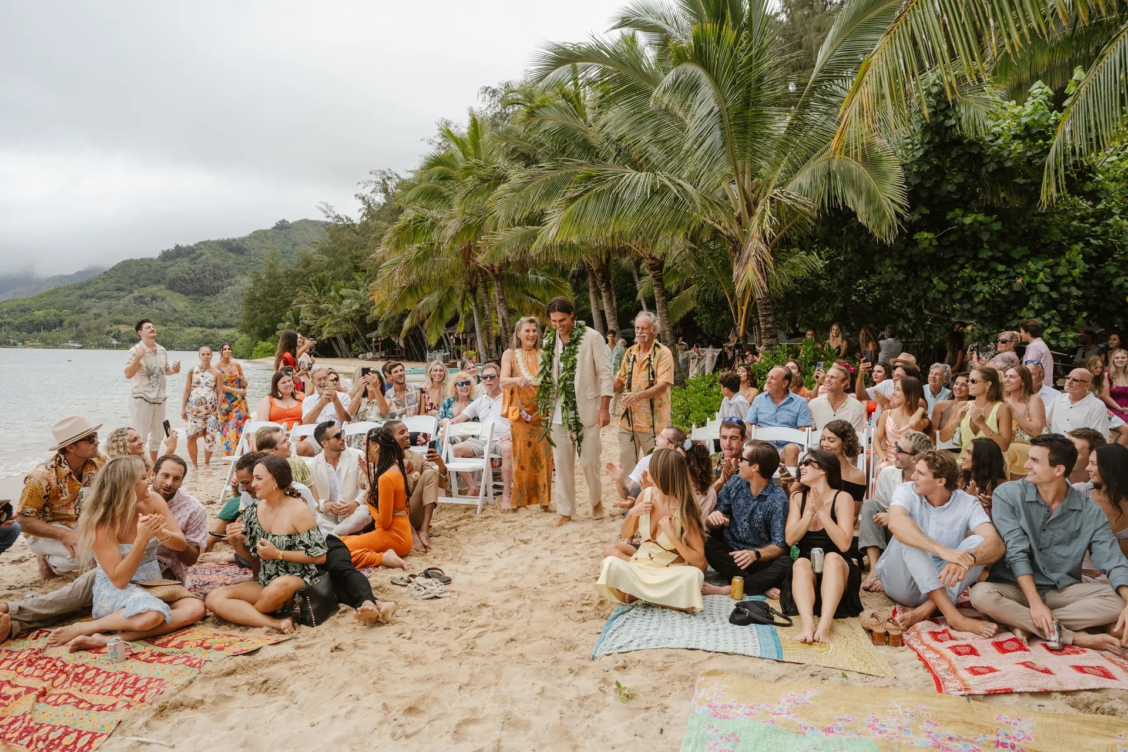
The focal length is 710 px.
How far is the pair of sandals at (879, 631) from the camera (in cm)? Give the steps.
Edges: (862, 627), (902, 627)
True span ≈ 22.5 cm
Apparent span = 902 - 862 = 40 px
Distance from the camera = focal length · true span / apparent span = 710 · 22.5 / 40 = 399.4 cm
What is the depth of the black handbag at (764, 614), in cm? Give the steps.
Edges: (728, 618), (791, 620)
True span ≈ 37.2 cm
Apparent span = √((791 - 728)² + (620 - 618)²) = 63 px
Distance from the camera = focal length · true span / apparent span = 710 · 37.2 / 63 = 419.2 cm
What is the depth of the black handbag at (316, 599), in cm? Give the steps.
Edges: (319, 574), (319, 625)
True span ≈ 31.7 cm
Apparent span = 625 - 574 = 51 px
Distance from the camera = focal length · true span / apparent span = 710 · 31.7 / 51 = 441.3 cm
